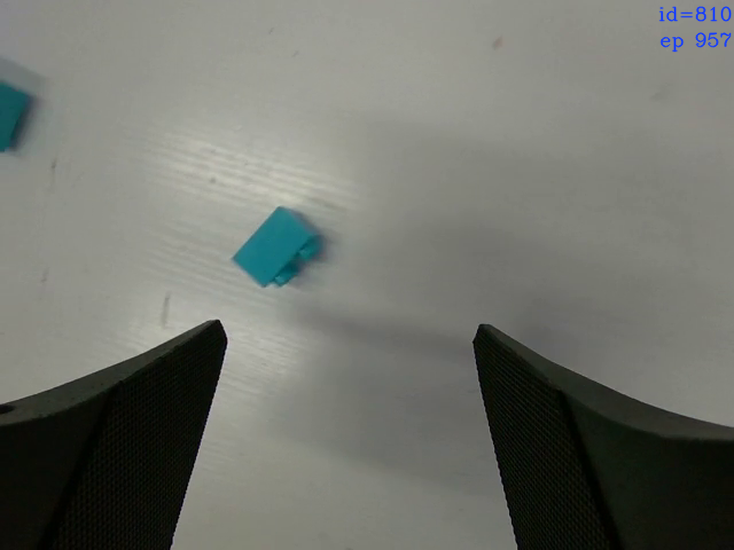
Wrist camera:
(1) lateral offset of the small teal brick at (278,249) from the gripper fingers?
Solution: 0.032 m left.
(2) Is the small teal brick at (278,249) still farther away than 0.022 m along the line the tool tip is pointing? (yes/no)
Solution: Yes.
